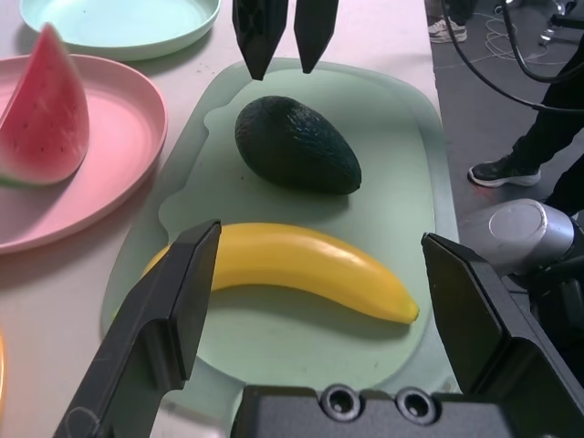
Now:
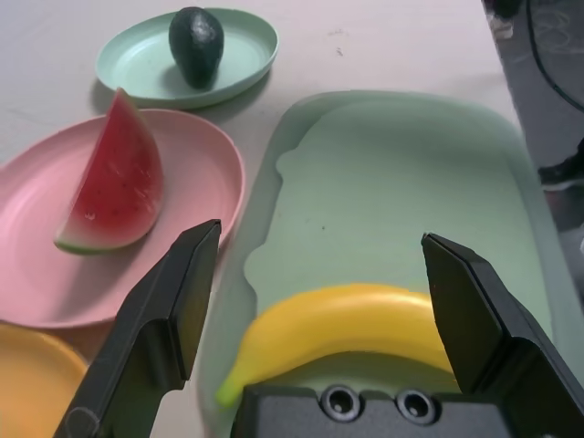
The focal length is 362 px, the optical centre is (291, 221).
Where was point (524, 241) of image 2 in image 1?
[423, 199]
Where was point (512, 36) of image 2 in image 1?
[465, 39]
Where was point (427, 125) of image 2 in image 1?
[353, 94]
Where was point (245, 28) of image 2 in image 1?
out of view
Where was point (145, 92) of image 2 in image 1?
[76, 39]
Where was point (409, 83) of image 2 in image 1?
[343, 55]
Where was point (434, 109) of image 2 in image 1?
[362, 80]
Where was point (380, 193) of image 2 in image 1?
hidden
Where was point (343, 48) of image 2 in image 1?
hidden
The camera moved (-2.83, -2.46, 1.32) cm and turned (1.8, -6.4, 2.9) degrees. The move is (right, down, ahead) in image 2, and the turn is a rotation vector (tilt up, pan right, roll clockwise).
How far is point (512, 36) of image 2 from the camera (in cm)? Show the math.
Match in image 1: (465, 39)
Lens distortion: small
With the camera's turn undone = (465, 39) rotated by (-1.8, 6.4, -2.9) degrees = (505, 33)
Parallax in x = 505 - 512 = -7 px, too small to triangulate
Depth by eye ≈ 178.1 cm
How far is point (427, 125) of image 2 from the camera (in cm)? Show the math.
Match in image 1: (353, 94)
Lens distortion: small
With the camera's turn undone = (353, 94) rotated by (-1.8, 6.4, -2.9) degrees = (388, 100)
Parallax in x = 388 - 427 = -39 px
Pixels from centre = 388 - 291 = 97 px
Depth = (focal length · move right - pixels from centre · move ahead) / parallax = (362 · (-2.83) - 97 · 1.32) / (-39) = (-1024.46 - 128.04) / (-39) = -1152.5 / (-39) = 29.6 cm
